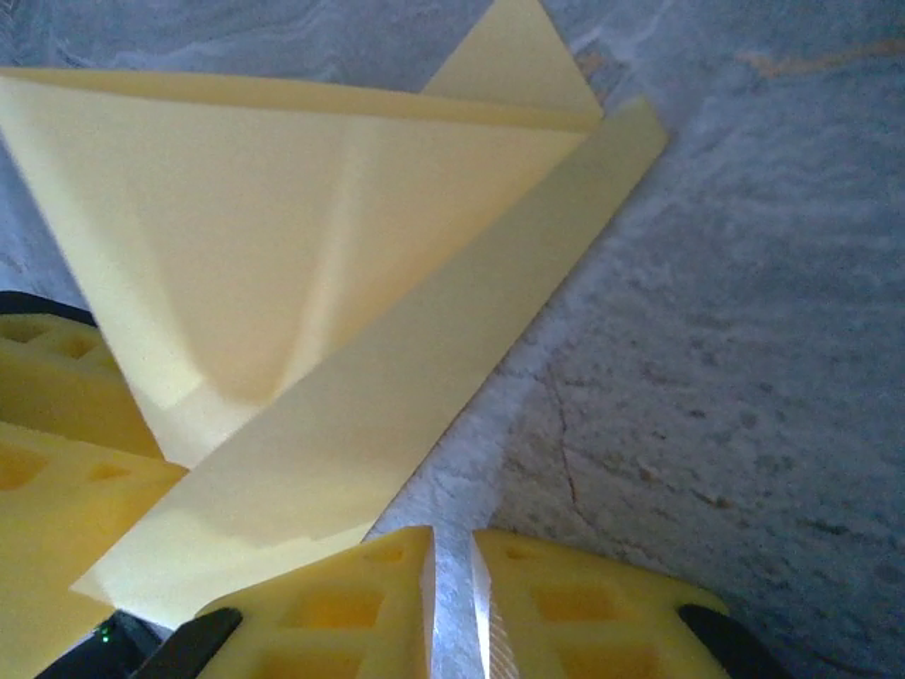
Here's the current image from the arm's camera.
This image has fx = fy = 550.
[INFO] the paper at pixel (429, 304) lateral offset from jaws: left: 0.004 m
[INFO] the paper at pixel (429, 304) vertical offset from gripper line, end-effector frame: up: 0.045 m
